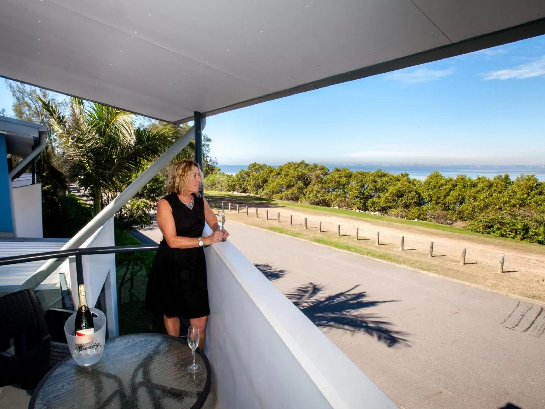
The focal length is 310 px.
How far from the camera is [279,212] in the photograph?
72.1ft

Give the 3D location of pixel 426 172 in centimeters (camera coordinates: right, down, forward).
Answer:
(1593, -326, 3177)

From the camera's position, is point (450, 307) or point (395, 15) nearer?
point (395, 15)

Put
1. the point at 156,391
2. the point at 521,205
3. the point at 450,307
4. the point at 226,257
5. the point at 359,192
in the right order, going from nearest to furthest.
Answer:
the point at 156,391, the point at 226,257, the point at 450,307, the point at 521,205, the point at 359,192

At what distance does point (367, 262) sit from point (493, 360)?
5812 millimetres

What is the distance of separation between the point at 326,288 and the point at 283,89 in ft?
26.2

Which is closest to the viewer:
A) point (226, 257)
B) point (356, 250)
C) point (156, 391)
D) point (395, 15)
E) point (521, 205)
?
point (395, 15)

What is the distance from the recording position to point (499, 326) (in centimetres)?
720

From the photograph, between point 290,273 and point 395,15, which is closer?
point 395,15

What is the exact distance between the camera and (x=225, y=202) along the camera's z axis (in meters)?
26.7

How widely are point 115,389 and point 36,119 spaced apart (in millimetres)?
20968

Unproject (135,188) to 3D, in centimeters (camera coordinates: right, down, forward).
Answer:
(-200, -24, 454)

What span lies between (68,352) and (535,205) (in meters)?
19.4

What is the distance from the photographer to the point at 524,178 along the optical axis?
15.9 meters

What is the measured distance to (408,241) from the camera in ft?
46.6

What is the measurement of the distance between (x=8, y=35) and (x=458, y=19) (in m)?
2.96

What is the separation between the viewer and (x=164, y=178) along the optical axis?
11.1 metres

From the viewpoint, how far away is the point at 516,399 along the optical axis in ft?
16.4

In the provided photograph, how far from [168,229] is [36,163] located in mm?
13805

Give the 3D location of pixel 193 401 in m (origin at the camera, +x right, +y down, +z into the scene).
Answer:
(-0.39, 0.97, 1.54)

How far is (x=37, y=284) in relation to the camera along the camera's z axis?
2.70 meters

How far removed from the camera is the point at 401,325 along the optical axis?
7279mm

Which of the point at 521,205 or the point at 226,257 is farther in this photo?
the point at 521,205
